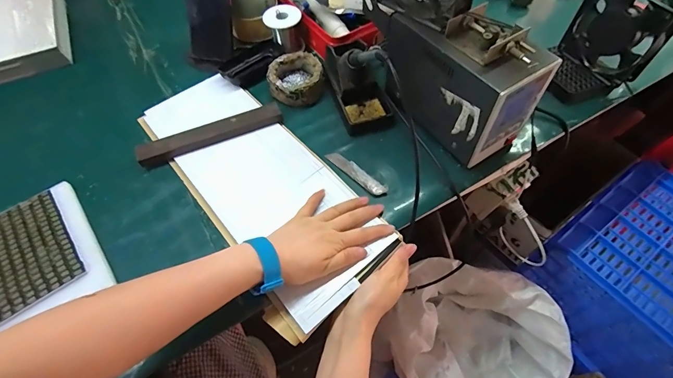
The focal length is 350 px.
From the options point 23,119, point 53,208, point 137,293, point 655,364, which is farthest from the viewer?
point 655,364

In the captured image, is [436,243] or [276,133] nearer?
[276,133]

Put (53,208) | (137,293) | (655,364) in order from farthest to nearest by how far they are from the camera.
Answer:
(655,364)
(53,208)
(137,293)

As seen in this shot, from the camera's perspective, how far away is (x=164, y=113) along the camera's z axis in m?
0.557

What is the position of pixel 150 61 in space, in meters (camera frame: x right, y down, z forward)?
(-0.327, -0.225, 0.616)

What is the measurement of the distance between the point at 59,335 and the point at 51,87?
52.6 cm

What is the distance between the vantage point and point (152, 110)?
21.73 inches

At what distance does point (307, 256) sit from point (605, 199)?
765 mm

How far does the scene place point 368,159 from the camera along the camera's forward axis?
1.660 ft

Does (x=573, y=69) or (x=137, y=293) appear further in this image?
(x=573, y=69)

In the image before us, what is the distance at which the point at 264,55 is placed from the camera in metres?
0.615

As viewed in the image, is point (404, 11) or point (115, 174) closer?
point (404, 11)

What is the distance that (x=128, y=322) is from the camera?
285 millimetres

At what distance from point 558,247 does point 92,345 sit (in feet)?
2.703

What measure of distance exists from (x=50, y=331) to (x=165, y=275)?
87mm

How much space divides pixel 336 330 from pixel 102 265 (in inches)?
11.10

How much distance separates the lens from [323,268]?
0.383 metres

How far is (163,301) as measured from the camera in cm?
30.4

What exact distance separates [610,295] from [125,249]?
864mm

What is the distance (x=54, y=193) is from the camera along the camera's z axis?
0.454 metres

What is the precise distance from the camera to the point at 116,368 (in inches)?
11.00

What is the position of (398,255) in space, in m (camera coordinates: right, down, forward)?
(0.073, 0.079, 0.412)

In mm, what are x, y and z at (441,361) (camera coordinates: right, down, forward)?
(209, 342, 692)
